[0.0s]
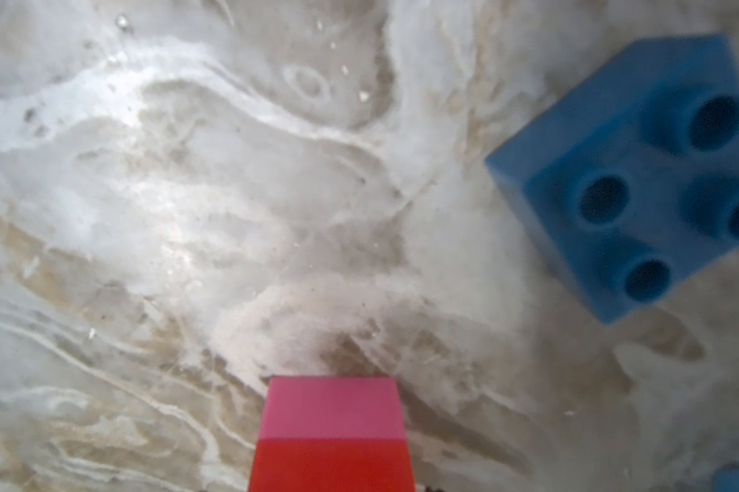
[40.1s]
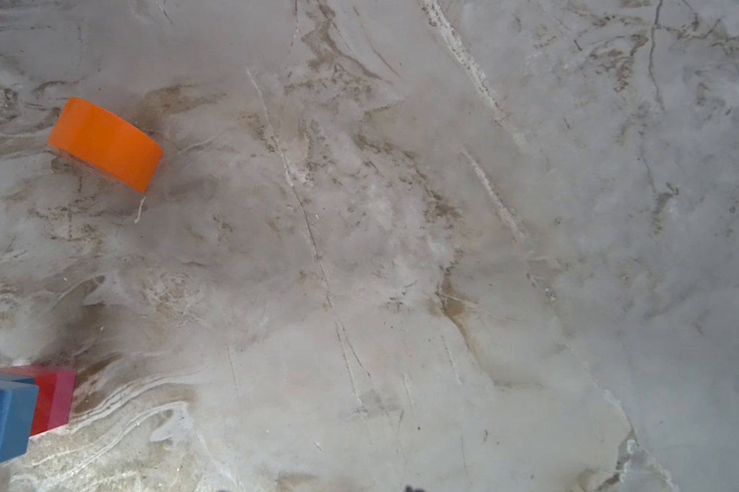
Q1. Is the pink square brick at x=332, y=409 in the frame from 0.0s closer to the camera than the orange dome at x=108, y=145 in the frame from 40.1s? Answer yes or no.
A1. Yes

